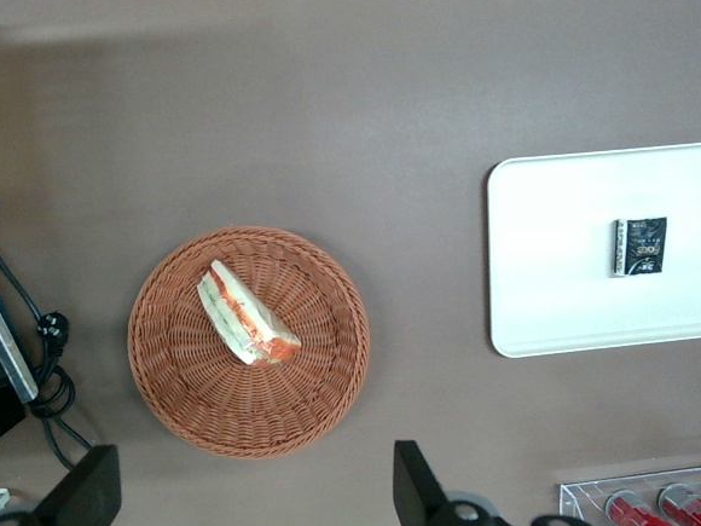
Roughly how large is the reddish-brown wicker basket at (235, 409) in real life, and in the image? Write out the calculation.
True size ≈ 29.1 cm
Edges: (128, 342), (369, 342)
Size in the image = 369 - 128 = 241 px
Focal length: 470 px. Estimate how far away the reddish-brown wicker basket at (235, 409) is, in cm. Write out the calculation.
Distance = focal length * true size / size in the image = 470 * 29.1 / 241 = 56.8 cm
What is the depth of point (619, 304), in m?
0.645
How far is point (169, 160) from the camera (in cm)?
58.1
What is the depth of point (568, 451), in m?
0.680
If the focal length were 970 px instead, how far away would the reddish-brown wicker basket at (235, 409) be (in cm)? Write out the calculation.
Distance = focal length * true size / size in the image = 970 * 29.1 / 241 = 117.1 cm
